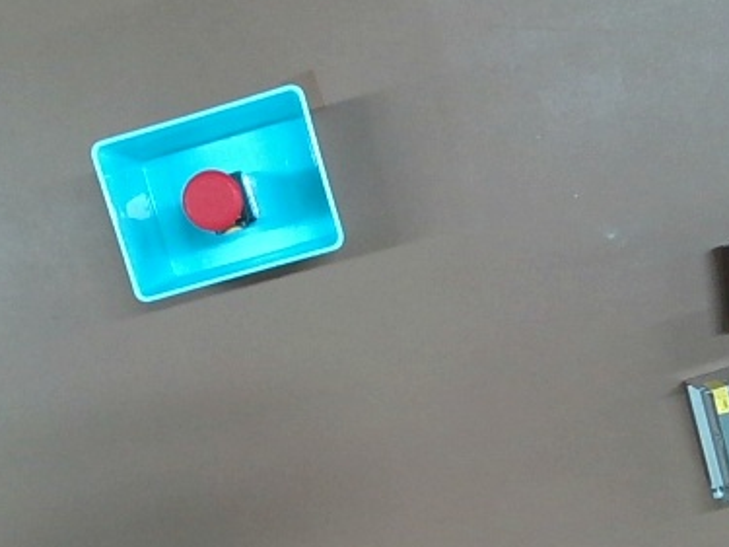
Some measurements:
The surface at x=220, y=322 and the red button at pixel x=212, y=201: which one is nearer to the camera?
Between the red button at pixel x=212, y=201 and the surface at x=220, y=322, the nearer to the camera turns out to be the red button at pixel x=212, y=201.
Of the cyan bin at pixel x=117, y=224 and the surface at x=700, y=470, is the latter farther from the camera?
yes
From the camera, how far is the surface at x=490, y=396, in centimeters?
The surface at x=490, y=396 has a depth from the camera of 56.7 cm.
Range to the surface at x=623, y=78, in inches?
Measured from the camera, the surface at x=623, y=78 is 21.6 in away.
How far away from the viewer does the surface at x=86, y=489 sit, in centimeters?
The surface at x=86, y=489 appears at a camera distance of 58.1 cm.
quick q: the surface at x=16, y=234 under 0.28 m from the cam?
no
